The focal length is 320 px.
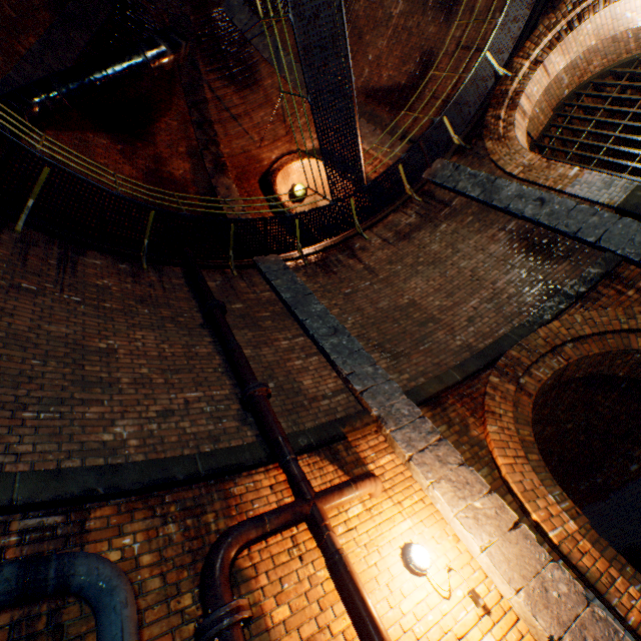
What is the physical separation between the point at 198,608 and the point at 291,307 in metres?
4.70

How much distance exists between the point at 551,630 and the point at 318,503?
2.34 metres

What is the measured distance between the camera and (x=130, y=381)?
153 inches

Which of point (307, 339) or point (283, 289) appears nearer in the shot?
point (307, 339)

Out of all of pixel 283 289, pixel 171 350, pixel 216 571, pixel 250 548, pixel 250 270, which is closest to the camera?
pixel 216 571

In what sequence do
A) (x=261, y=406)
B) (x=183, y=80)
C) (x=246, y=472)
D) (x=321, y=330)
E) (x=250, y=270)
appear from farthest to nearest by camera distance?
(x=183, y=80) > (x=250, y=270) > (x=321, y=330) > (x=261, y=406) > (x=246, y=472)

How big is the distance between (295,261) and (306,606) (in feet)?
22.6

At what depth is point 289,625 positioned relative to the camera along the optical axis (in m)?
2.58

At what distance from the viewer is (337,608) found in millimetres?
2799

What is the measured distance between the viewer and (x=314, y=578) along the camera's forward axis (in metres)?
2.94

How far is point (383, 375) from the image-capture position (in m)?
5.20

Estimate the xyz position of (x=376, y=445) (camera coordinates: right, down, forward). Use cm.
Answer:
(76, 170, 438)

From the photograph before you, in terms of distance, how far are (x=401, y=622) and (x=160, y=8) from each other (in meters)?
15.0

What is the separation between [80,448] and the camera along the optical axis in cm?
295

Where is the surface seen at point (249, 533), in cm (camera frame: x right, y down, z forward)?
(-59, 179, 269)

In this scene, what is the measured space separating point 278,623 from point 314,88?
318 inches

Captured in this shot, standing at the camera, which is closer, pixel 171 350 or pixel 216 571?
pixel 216 571

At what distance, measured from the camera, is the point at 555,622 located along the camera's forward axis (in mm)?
2936

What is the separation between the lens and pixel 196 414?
3941 mm

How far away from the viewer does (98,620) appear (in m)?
1.92

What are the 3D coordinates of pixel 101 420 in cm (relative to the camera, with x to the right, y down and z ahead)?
(-225, 102, 329)

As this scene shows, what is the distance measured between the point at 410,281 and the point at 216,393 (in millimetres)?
4900
